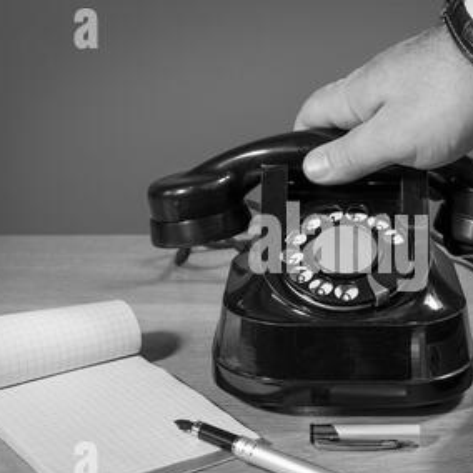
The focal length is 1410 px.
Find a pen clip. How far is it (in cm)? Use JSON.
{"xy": [360, 445], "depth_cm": 77.6}
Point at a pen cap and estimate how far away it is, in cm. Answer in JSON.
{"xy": [365, 437], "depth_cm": 78.2}
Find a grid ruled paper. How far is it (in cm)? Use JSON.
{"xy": [107, 427], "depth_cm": 78.4}
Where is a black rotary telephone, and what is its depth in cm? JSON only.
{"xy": [348, 273], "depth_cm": 83.4}
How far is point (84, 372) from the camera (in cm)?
85.8
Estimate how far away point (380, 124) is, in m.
0.818
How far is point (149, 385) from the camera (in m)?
0.838
